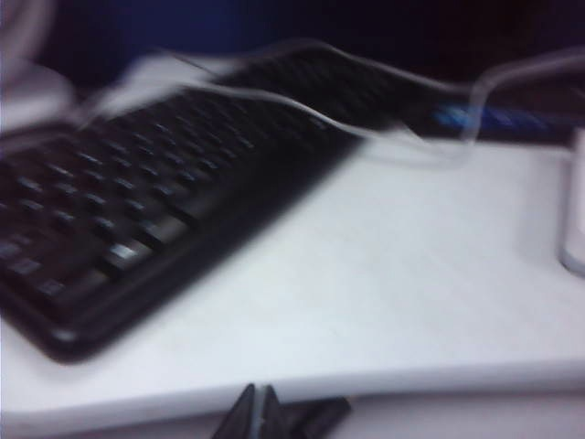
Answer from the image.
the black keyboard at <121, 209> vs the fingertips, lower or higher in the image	Higher
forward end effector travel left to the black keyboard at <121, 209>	5 in
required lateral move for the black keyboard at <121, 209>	Left
